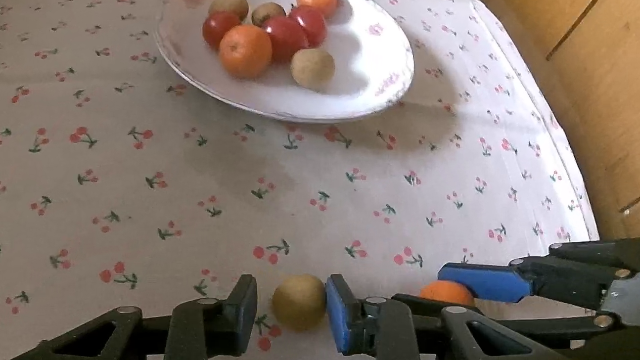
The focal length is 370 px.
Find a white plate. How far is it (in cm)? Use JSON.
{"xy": [367, 45], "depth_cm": 27.6}
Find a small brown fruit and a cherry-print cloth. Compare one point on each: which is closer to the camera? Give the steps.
Small brown fruit: at (312, 67), depth ≈ 22.7 cm
Cherry-print cloth: at (70, 181), depth ≈ 18.2 cm
Compare the depths: 18.2 < 22.7
Answer: cherry-print cloth
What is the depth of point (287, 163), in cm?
22.1
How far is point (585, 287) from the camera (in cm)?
12.6
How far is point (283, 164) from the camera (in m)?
0.221
